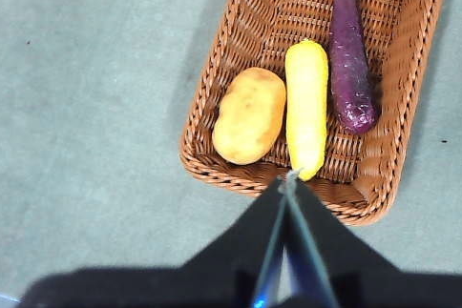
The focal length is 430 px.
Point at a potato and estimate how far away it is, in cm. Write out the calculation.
Position in the image: (251, 109)
Edges: (237, 164), (262, 69)
Size in pixels = sqrt((262 - 237)**2 + (164 - 69)**2) = 98 px
Actual size ~ 9.1 cm
Distance from the camera = focal length * actual size / size in pixels = 430 * 9.1 / 98 = 39.9 cm
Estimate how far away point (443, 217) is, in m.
0.42
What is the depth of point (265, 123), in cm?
38.6
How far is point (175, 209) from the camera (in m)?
0.43
